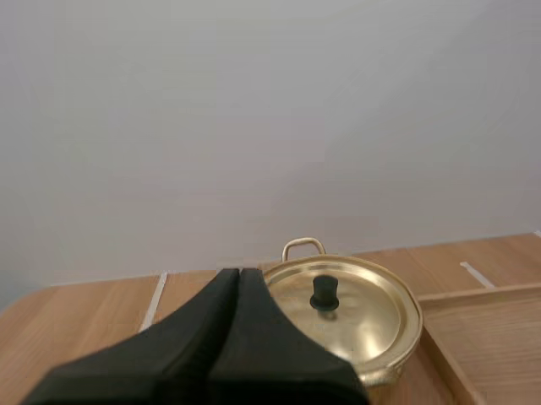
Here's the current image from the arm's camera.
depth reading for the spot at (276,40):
15.8 inches
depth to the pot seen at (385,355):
9.9 inches
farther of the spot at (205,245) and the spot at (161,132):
The spot at (205,245)
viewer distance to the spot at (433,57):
16.7 inches
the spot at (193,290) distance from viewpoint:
18.5 inches
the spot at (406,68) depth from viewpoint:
16.8 inches
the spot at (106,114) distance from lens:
16.4 inches
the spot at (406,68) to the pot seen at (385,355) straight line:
13.9 inches
